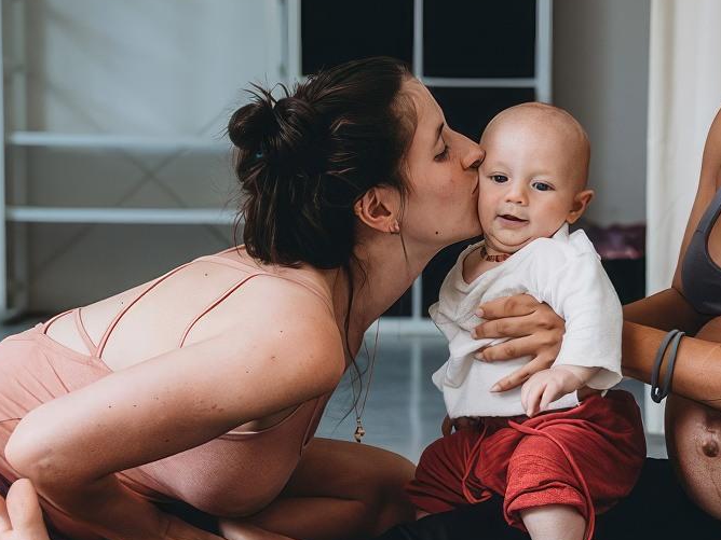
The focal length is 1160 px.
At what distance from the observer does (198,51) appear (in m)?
5.11

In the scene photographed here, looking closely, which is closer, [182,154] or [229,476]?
[229,476]

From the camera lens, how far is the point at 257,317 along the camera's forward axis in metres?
1.42

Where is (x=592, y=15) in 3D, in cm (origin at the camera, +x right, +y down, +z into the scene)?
(96, -106, 475)

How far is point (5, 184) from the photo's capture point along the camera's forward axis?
15.9ft

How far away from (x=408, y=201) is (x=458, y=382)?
28cm

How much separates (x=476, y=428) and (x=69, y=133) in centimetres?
387

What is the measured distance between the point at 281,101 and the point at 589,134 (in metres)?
3.38

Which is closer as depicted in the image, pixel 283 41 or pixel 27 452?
pixel 27 452

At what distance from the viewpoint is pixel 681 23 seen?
111 inches

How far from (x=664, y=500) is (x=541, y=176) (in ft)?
1.64

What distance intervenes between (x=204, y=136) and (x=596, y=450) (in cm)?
377

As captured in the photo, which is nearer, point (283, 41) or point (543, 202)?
point (543, 202)

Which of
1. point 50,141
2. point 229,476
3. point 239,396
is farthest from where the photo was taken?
point 50,141

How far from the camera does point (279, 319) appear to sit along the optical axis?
4.65 feet

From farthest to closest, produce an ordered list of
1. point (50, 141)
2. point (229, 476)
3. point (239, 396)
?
point (50, 141), point (229, 476), point (239, 396)

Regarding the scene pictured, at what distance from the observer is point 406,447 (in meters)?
2.93

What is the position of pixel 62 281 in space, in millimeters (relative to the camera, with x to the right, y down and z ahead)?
(-1329, 51, 5226)

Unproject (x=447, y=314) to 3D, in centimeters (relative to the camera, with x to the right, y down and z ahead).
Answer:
(13, 7, 172)

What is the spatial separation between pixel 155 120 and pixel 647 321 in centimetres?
375

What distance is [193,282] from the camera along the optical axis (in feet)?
5.20

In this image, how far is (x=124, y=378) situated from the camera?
1.37m

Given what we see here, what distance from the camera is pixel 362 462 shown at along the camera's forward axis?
1940 millimetres
